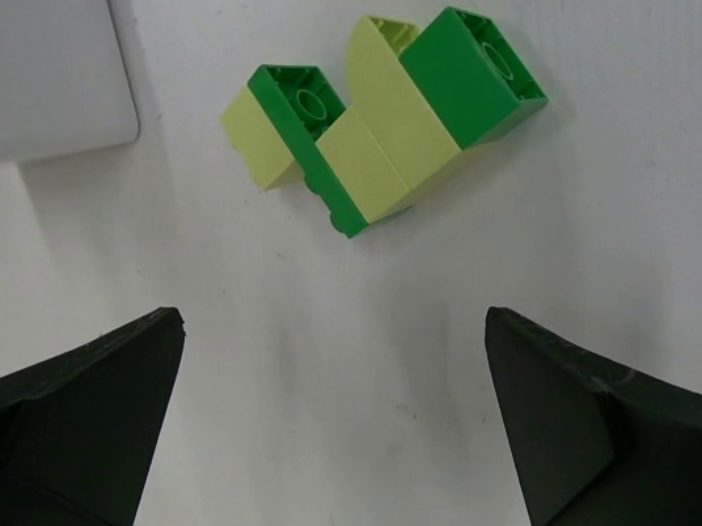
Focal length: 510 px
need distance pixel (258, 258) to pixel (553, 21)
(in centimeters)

15.0

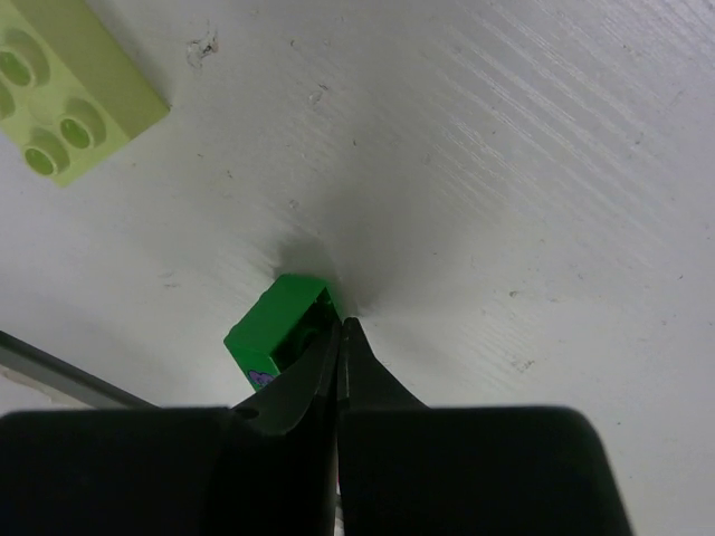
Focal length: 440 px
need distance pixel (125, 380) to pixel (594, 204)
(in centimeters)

21.7

